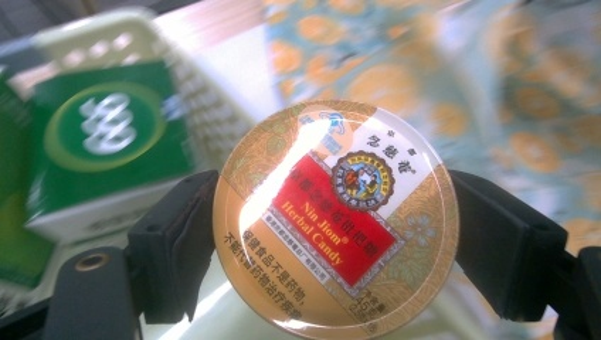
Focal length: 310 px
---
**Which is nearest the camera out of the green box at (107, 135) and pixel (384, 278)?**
Pixel (384, 278).

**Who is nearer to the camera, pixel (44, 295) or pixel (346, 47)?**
Pixel (44, 295).

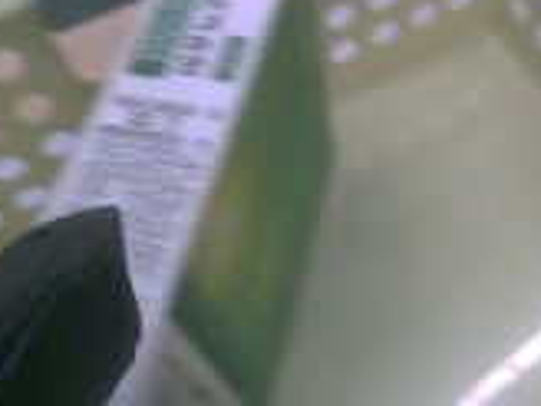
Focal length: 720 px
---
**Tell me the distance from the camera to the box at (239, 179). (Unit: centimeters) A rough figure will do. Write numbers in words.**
Fourteen centimetres.

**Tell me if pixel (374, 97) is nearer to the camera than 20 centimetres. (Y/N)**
N.

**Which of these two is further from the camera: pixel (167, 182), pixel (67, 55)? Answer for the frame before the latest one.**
Pixel (67, 55).

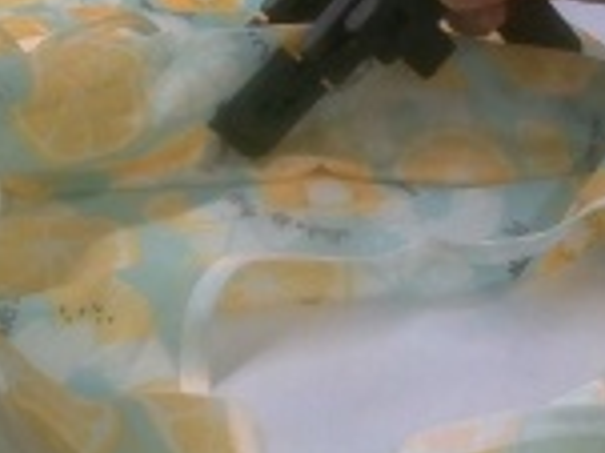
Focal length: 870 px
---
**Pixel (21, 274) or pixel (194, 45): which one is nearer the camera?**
Pixel (21, 274).

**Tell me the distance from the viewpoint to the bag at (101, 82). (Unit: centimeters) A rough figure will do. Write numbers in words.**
Twenty-seven centimetres.

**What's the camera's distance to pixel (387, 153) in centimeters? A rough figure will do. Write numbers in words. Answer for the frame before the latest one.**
Twenty-three centimetres.

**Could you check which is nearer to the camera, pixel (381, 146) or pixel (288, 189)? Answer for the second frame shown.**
Pixel (288, 189).

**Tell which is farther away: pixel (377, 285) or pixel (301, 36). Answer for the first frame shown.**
Pixel (301, 36).

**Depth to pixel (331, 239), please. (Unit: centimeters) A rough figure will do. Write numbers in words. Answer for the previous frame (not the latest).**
Twenty-two centimetres.

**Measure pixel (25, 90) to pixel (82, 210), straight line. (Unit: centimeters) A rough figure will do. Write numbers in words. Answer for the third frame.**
Four centimetres.

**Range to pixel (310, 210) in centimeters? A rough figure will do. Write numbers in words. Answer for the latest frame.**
Twenty-eight centimetres.

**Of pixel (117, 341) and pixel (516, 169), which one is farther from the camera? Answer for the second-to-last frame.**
Pixel (516, 169).

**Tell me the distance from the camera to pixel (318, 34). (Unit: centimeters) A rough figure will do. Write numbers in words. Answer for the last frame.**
Twenty-nine centimetres.

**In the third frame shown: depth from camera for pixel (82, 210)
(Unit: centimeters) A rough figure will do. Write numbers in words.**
Twenty-seven centimetres.

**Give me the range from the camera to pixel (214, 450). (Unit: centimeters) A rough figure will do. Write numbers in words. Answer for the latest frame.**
Eighteen centimetres.

